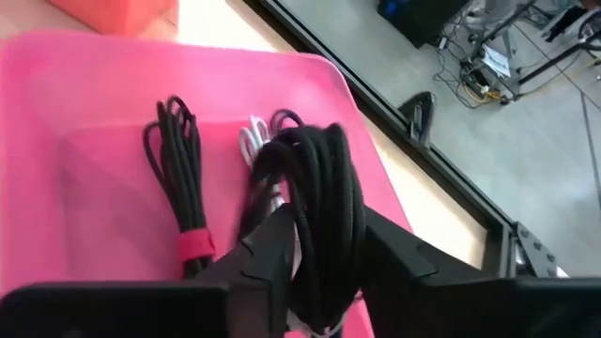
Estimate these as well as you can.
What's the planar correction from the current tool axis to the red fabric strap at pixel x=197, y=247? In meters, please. left by 0.063 and down by 0.038
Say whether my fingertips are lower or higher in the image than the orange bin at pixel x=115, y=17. lower
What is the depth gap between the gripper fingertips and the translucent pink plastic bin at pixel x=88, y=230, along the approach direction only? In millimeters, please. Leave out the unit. 48
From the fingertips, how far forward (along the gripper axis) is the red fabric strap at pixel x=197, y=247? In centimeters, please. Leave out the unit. 3.7
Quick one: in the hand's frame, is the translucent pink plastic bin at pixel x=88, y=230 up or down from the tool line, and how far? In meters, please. down by 0.036
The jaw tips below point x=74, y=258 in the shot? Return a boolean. false
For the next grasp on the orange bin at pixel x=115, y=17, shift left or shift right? left
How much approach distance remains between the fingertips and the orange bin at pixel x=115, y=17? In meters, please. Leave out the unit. 0.126
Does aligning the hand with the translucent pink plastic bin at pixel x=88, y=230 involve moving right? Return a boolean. false
